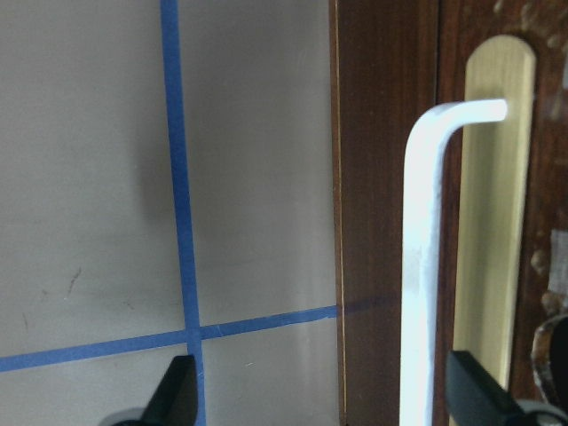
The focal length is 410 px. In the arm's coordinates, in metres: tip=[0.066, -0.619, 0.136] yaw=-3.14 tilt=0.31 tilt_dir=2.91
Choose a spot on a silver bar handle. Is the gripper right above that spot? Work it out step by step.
Silver bar handle: at (422, 267)
Going straight down, the gripper lands at: (246, 262)
Error right in the picture ~ 0.033 m
Error up in the picture ~ 0.040 m
Picture right, in the arm's axes = (cos(yaw), sin(yaw)) = (cos(-3.14), sin(-3.14)) = (-1.000, -0.002)
Picture up, in the arm's axes = (-sin(yaw), cos(yaw)) = (0.002, -1.000)
Move = error right * picture right + error up * picture up = 0.033 * (-1.000, -0.002) + 0.040 * (0.002, -1.000) = (-0.033, -0.040) m
Goal = tip + move = (0.066, -0.619) + (-0.033, -0.040) = (0.033, -0.659) m
Length of the move = sqrt((-0.033)**2 + (-0.040)**2) = 0.052 m
Lined up (within 0.02 m)? 0.052 >= 0.02, so no
